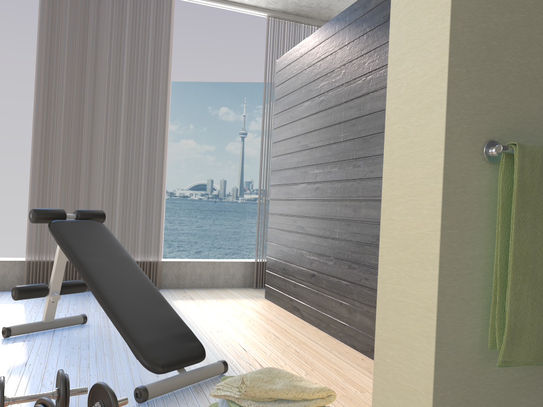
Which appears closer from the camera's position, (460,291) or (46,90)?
(460,291)

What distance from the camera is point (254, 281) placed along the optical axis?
4.66m

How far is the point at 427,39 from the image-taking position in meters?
0.96

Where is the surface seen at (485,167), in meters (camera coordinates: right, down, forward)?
(0.43, -0.07, 0.93)

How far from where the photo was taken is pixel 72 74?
4.05 m

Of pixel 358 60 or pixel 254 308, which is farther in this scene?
pixel 254 308

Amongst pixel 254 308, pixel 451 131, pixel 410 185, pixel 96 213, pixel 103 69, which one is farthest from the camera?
pixel 103 69

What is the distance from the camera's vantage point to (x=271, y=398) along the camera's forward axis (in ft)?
5.29

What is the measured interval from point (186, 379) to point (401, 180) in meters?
1.48

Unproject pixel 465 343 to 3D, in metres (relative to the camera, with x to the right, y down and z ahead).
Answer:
(0.38, 0.27, 0.92)

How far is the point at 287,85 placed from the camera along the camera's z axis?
395cm

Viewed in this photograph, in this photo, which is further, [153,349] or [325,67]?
[325,67]

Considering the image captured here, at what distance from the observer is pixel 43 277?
3999 mm

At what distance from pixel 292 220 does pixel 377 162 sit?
3.94ft

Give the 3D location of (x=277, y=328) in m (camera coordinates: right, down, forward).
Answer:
(0.04, 0.85, 3.18)

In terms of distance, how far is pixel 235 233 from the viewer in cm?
3414

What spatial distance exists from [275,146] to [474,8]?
3.25m

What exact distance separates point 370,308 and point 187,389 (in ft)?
3.67

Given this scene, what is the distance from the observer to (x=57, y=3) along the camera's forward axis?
4.01 meters

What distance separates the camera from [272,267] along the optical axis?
160 inches

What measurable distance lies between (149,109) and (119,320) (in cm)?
258

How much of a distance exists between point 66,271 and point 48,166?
91cm

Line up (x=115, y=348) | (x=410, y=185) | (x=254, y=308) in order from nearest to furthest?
(x=410, y=185), (x=115, y=348), (x=254, y=308)
